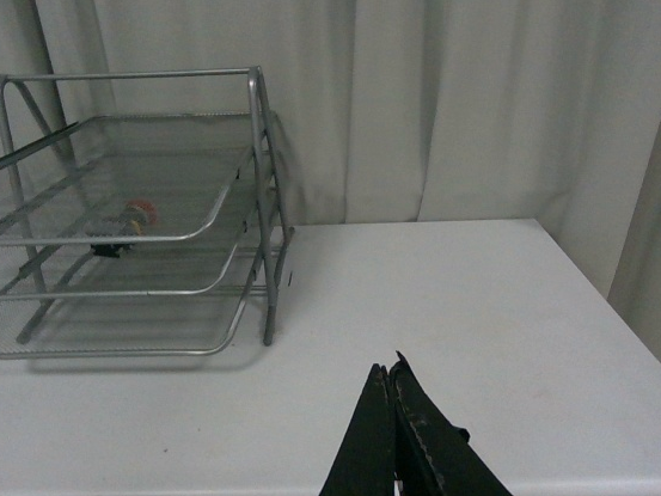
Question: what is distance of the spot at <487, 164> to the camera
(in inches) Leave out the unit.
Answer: 28.1

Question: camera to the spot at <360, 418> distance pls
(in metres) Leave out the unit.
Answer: 0.079

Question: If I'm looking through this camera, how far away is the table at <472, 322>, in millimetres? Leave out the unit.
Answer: 548

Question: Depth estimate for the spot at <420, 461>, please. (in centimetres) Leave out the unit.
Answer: 7.0

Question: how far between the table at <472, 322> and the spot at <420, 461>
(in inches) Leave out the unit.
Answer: 19.8

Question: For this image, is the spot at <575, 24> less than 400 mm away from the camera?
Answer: no

